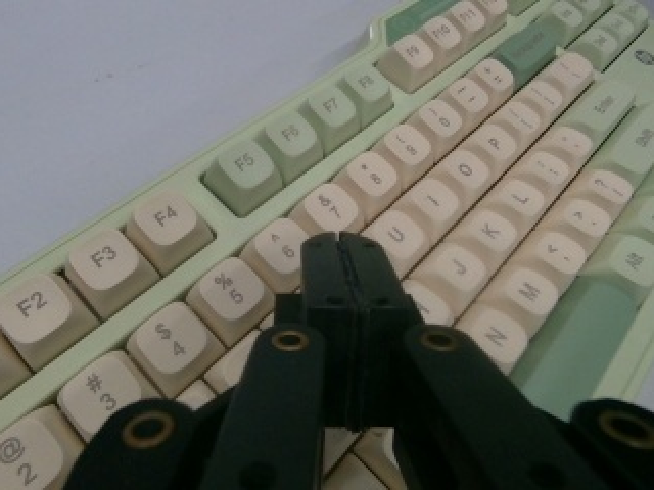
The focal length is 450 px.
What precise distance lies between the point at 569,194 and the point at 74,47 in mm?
223

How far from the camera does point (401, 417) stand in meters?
0.075

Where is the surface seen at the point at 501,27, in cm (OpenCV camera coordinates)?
(7.8, -9.8, 20.5)

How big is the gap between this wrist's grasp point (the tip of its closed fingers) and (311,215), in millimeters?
22

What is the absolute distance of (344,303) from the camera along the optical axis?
78 mm

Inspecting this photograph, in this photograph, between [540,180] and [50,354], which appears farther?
[540,180]

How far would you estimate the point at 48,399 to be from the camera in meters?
0.097

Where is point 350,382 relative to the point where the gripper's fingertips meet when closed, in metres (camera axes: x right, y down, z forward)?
(0.004, 0.017, -0.035)

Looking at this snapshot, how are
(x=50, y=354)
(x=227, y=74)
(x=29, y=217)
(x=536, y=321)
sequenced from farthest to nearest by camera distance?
(x=227, y=74) > (x=29, y=217) > (x=536, y=321) > (x=50, y=354)

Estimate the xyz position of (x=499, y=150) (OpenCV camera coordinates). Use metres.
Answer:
(0.060, -0.033, 0.159)

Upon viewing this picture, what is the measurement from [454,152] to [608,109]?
0.073 m

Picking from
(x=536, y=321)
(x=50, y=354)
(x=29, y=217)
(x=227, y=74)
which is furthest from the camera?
(x=227, y=74)

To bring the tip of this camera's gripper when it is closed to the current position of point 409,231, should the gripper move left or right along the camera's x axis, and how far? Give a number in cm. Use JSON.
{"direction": "right", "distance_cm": 2.4}

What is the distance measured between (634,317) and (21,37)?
0.906ft

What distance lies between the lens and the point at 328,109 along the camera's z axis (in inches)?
5.78

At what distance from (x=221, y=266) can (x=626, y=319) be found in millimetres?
116

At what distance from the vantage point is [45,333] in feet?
0.318

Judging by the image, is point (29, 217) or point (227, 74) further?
point (227, 74)

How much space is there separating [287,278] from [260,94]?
0.384 ft

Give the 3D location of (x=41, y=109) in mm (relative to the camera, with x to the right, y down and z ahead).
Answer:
(-122, -58, 180)

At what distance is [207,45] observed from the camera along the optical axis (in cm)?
21.7

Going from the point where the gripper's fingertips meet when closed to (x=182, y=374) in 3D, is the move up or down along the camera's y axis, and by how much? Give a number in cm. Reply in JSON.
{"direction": "down", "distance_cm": 2.3}

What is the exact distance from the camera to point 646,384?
0.504ft

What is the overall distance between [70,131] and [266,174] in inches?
4.05

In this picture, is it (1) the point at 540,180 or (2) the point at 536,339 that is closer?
(2) the point at 536,339

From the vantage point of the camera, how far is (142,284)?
0.368 ft

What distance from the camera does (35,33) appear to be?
20.4 centimetres
